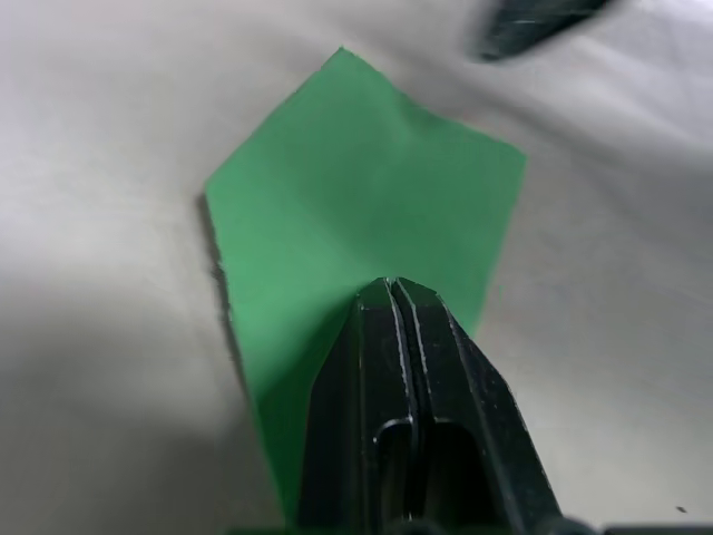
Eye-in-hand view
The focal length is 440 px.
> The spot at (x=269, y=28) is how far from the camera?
14.6 centimeters.
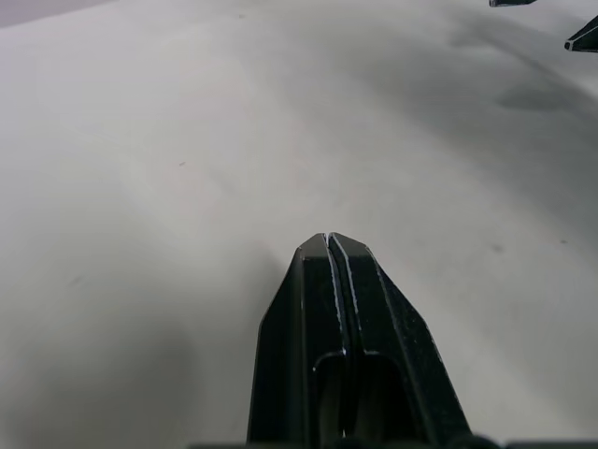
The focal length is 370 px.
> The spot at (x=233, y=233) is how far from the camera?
14.2 centimeters.
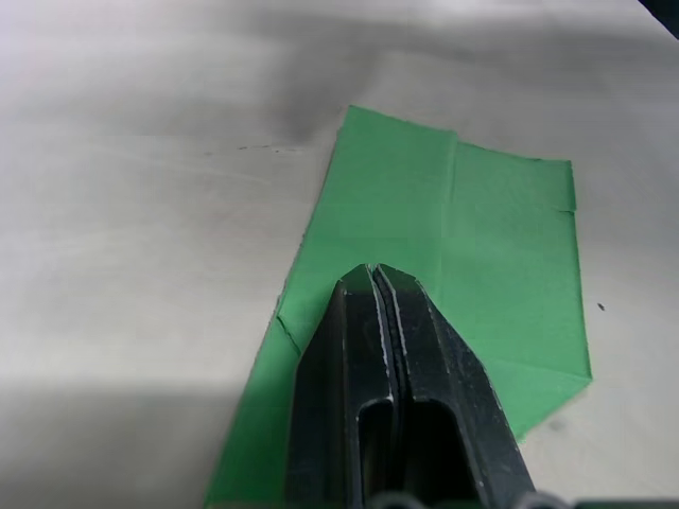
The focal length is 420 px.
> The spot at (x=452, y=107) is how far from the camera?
14.6 centimeters.
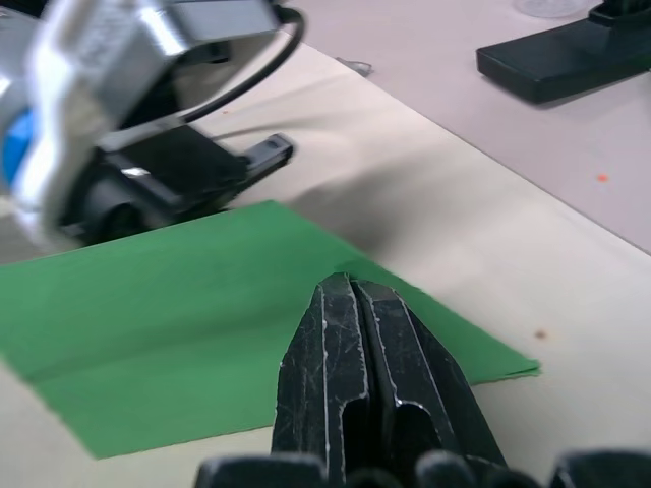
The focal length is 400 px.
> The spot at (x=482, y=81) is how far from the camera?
24.0 centimeters.
